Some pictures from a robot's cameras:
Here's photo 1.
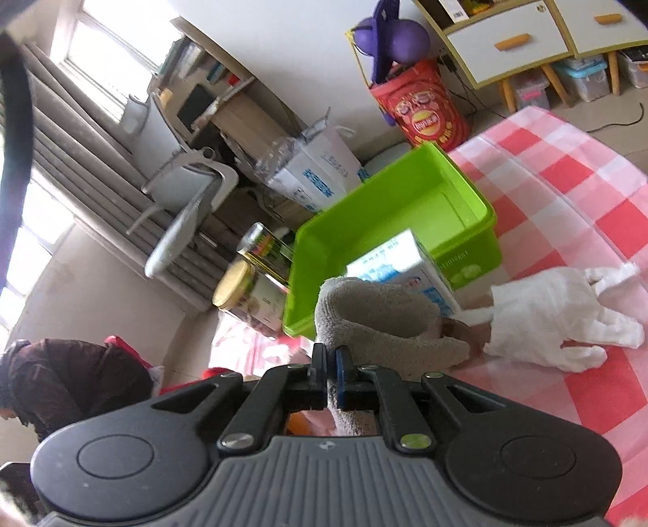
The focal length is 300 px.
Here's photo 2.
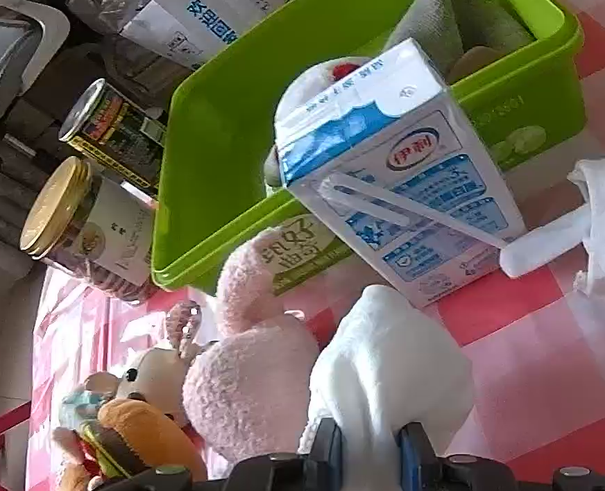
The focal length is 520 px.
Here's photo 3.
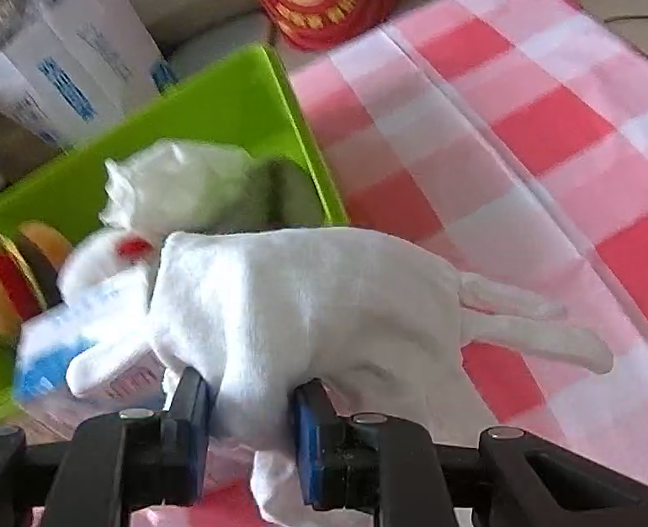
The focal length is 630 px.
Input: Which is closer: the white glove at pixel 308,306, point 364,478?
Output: Point 364,478
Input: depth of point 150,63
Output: ~3.8 feet
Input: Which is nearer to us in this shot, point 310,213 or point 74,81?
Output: Point 310,213
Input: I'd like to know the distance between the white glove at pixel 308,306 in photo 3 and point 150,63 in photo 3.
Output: ~3.7 feet
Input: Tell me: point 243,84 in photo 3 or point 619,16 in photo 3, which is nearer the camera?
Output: Point 243,84 in photo 3
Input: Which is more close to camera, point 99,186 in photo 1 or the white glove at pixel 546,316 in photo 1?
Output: The white glove at pixel 546,316 in photo 1
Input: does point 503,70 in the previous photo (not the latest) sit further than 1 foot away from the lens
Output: No
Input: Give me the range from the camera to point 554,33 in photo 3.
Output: ~1.2 feet
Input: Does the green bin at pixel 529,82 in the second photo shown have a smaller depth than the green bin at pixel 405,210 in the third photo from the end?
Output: Yes
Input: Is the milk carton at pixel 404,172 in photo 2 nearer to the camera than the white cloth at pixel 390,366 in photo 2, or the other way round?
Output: The white cloth
